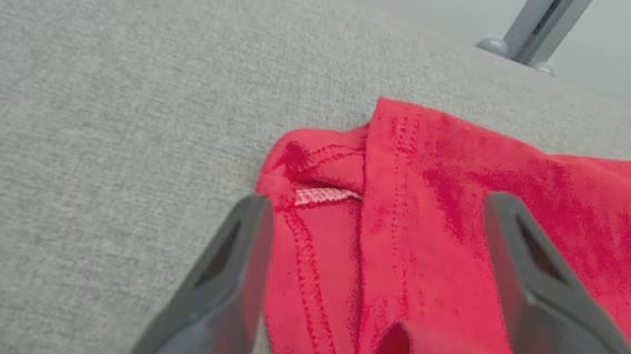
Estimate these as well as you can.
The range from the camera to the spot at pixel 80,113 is 7 inches.
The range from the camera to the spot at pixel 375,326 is 6 inches.
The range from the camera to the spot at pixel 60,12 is 9 inches.
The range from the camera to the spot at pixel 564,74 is 26 inches.
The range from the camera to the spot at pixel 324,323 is 6 inches.
